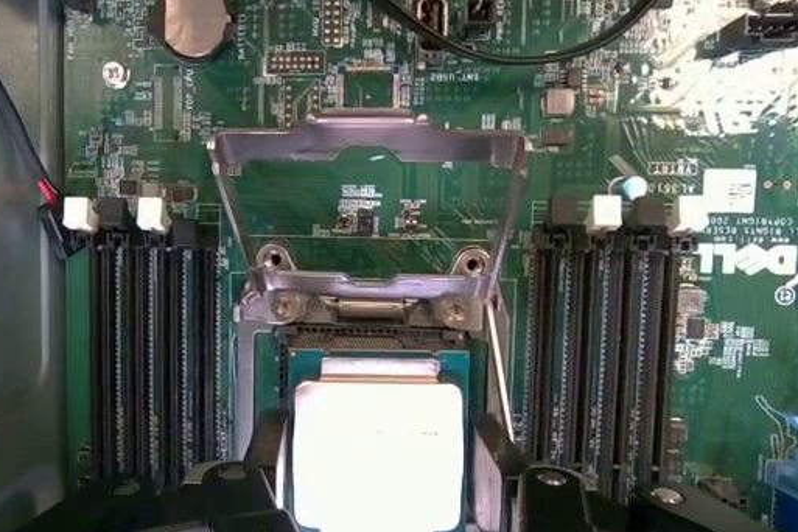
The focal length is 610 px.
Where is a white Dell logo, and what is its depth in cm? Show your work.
Pixel: (750, 260)
Opposite edges: (700, 258), (796, 260)
Span in pixels = sqrt((796 - 700)**2 + (260 - 258)**2) = 96 px
True span ~ 2.5 cm
Distance = focal length * true span / span in pixels = 610 * 2.5 / 96 = 15.9 cm
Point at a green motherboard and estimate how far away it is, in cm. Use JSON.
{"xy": [702, 105], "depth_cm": 16.2}
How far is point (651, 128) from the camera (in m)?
0.164
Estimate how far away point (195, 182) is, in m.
0.178
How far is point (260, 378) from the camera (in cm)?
17.8
